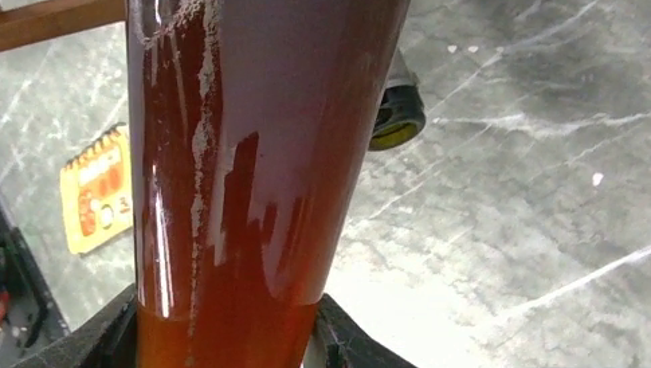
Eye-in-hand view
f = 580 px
Question: The amber bottle at pixel (253,109) vs the point at (485,112): is the first one nearer the camera?
A) No B) Yes
Answer: B)

Question: Straight-line distance, the point at (325,344) to the amber bottle at pixel (253,109)?
A) 31.1 cm B) 4.7 cm C) 16.5 cm D) 8.8 cm
Answer: B)

Question: i need the depth for the point at (431,39)
A) 46.4 cm B) 30.8 cm
Answer: B)

Question: What's the distance to the point at (325,344) from the camera position?
A) 23.0 cm B) 5.2 cm C) 48.2 cm D) 11.0 cm
Answer: D)

Question: Could you figure out which of the point at (18,118) and the point at (340,365) is farther away?
A) the point at (18,118) B) the point at (340,365)
Answer: A)

Question: Say the depth of the point at (600,196).
A) 25.2 cm B) 11.6 cm
Answer: A)

